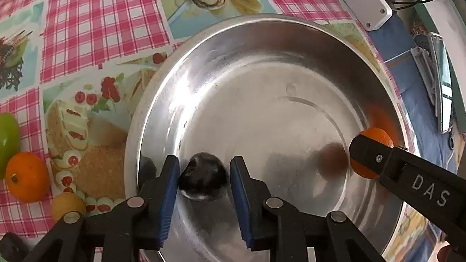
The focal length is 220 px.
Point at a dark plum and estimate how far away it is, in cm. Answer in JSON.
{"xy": [204, 179], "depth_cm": 10.9}
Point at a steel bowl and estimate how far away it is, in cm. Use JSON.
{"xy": [269, 33], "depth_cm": 16.0}
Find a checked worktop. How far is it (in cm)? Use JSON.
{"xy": [100, 12], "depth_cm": 17.9}
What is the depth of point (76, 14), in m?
0.176
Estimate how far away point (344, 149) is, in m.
0.157
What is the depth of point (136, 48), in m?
0.169
